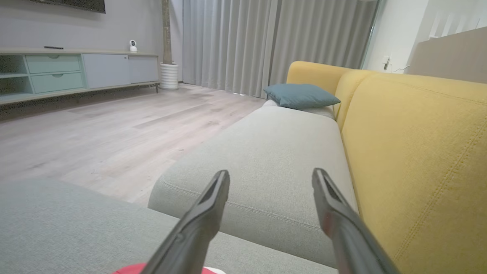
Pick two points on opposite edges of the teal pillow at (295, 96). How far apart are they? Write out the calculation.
Real size ~ 49.1 cm
Edge pixels: (269, 96), (334, 96)
Size in the image = 334 - 269 = 65 px
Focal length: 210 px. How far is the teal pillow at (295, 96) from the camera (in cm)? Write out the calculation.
Distance from the camera = focal length * real size / size in the image = 210 * 49.1 / 65 = 158.6 cm
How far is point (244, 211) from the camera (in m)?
0.49
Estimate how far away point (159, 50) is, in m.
3.01
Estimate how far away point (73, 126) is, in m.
1.51
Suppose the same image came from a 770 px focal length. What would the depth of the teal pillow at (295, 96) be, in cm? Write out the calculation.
Distance from the camera = focal length * real size / size in the image = 770 * 49.1 / 65 = 581.6 cm
